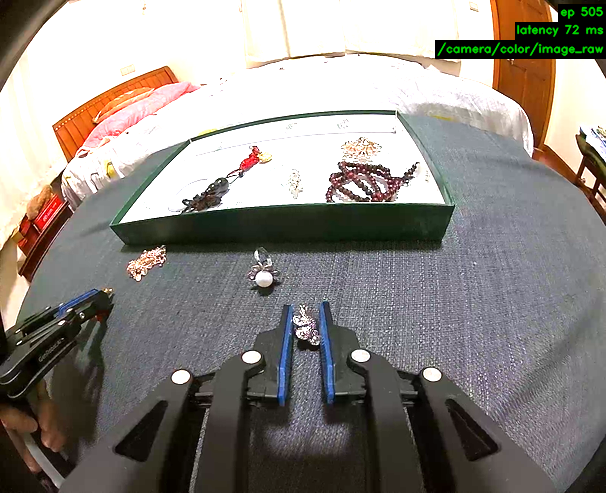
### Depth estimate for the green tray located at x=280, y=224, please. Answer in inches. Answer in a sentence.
It's about 6.3 inches away.

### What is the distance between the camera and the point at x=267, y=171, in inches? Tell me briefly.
Depth: 9.9 inches.

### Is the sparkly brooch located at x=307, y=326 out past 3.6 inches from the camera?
Yep

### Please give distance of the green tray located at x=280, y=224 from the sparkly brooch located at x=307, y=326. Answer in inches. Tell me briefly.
Best guess: 2.9 inches.

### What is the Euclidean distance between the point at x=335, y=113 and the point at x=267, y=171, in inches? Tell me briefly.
5.1 inches

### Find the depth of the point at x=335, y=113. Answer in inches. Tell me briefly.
Somewhere near 10.8 inches.

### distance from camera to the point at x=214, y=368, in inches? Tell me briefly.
About 4.8 inches.

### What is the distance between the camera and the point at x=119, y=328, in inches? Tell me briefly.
Somewhere near 5.8 inches.

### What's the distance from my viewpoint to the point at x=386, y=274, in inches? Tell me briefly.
About 5.7 inches.

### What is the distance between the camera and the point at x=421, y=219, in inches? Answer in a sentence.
Its depth is about 5.5 inches.

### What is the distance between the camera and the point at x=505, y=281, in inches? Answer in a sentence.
It's about 4.7 inches away.

